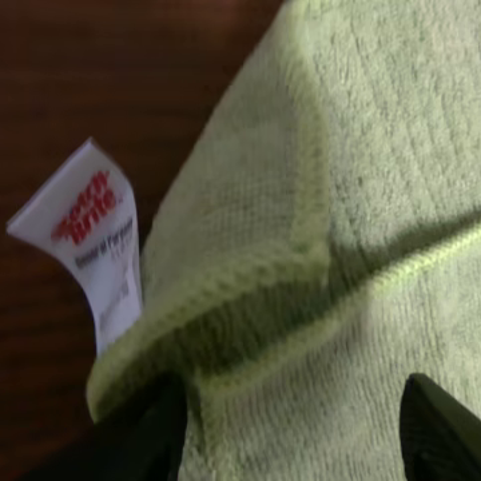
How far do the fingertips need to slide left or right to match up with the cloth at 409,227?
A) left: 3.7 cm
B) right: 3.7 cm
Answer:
B)
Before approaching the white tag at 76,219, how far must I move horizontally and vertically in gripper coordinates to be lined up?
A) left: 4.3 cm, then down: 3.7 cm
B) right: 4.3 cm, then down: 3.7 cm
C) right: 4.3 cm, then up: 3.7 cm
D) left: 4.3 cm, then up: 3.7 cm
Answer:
D)
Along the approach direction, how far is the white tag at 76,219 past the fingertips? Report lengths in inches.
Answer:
0.5 in
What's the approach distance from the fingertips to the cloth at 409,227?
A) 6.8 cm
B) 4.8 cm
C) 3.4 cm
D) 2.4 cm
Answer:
B)
